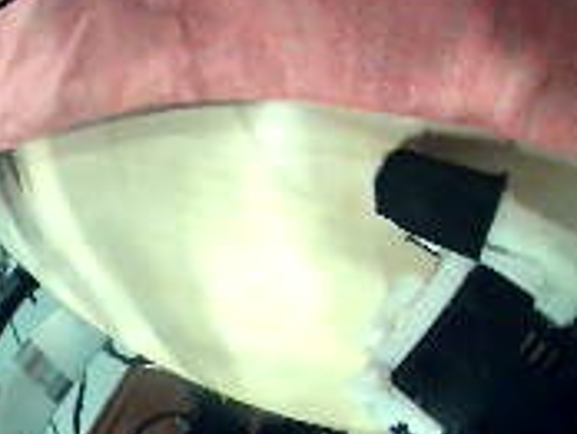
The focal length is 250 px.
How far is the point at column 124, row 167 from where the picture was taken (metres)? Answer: Roughly 0.088 m
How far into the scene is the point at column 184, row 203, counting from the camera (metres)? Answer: Roughly 0.087 m
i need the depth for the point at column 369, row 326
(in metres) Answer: Roughly 0.088 m
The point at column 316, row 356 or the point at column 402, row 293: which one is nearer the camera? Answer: The point at column 402, row 293
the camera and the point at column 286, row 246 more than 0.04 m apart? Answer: Yep
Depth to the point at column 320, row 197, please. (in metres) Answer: Roughly 0.068 m
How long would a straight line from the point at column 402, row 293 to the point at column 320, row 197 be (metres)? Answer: Roughly 0.043 m
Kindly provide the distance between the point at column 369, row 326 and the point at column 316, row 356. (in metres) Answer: Roughly 0.039 m
